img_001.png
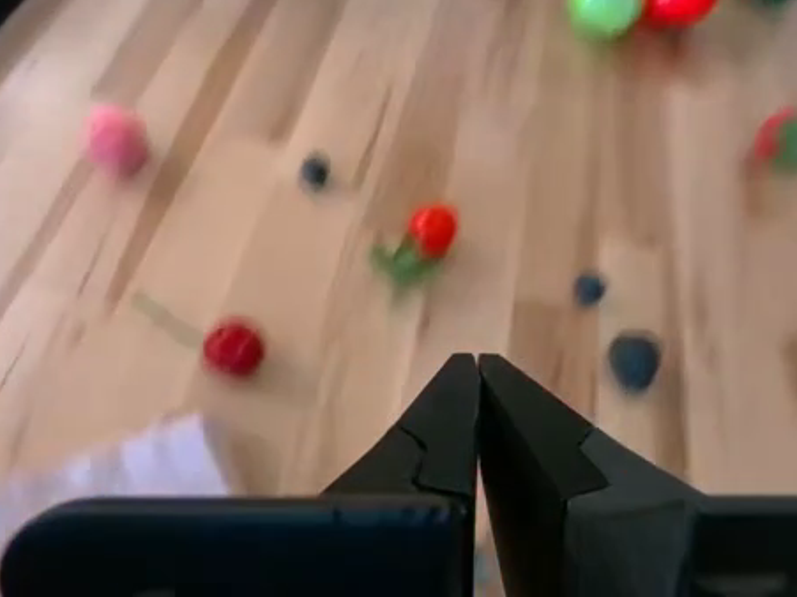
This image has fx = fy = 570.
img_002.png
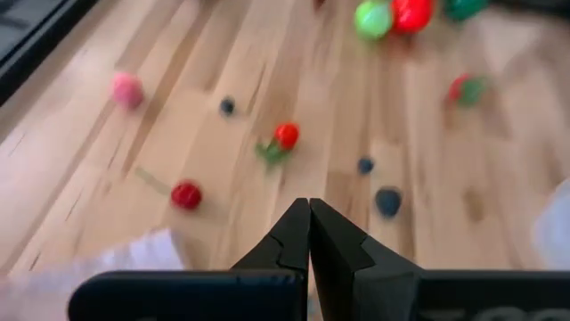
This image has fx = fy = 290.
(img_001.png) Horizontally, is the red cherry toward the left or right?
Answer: Left
